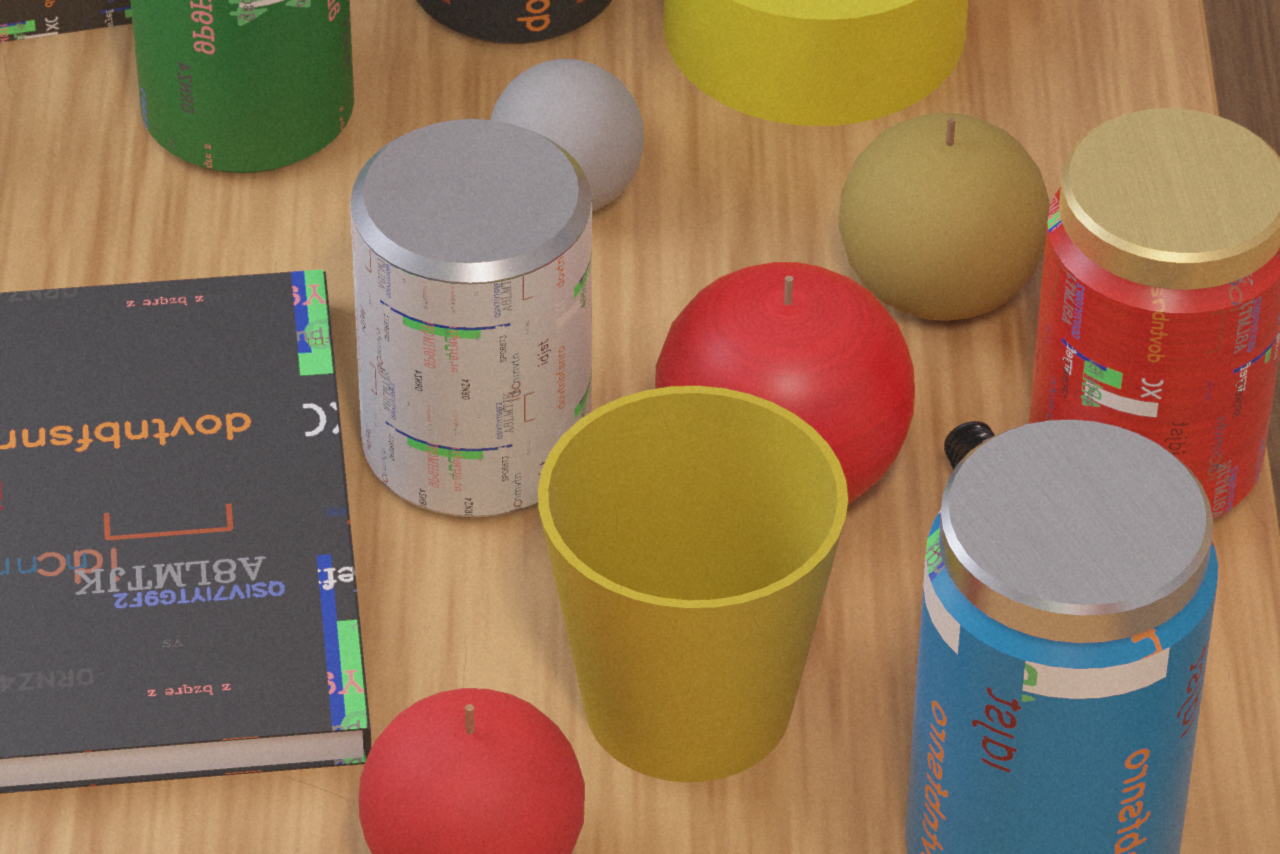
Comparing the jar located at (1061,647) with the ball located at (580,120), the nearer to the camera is the jar.
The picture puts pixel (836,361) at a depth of 4.7 feet.
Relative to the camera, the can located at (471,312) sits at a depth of 4.6 feet.
